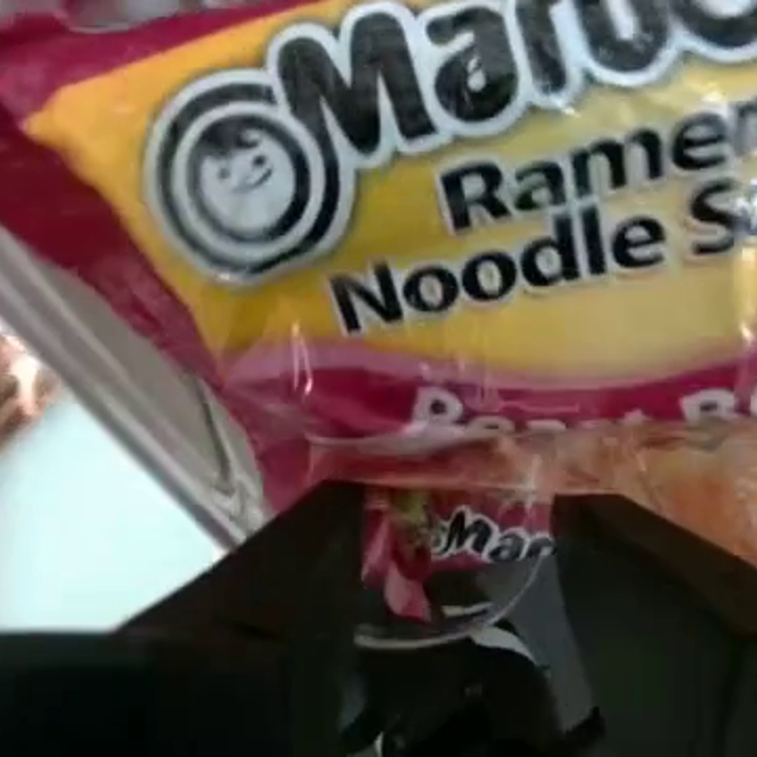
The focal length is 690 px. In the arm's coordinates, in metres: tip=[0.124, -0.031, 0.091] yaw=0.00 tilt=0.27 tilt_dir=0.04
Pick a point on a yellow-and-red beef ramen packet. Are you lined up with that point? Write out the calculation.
Yellow-and-red beef ramen packet: at (524, 232)
Going straight down, the gripper lands at: (464, 498)
Offset right in the picture ≈ -0.003 m
Offset up in the picture ≈ 0.045 m
Picture right, in the arm's axes = (cos(yaw), sin(yaw)) = (cos(0.00), sin(0.00)) = (1.000, 0.000)
Picture up, in the arm's axes = (-sin(yaw), cos(yaw)) = (0.000, 1.000)
Move = offset right × picture right + offset up × picture up = -0.003 × (1.000, 0.000) + 0.045 × (0.000, 1.000) = (-0.003, 0.045) m
Target = tip + move = (0.124, -0.031) + (-0.003, 0.045) = (0.121, 0.014) m
Length of the move = √((-0.003)² + 0.045²) = 0.045 m
Lined up (within 0.02 m)? 0.045 ≥ 0.02, so no
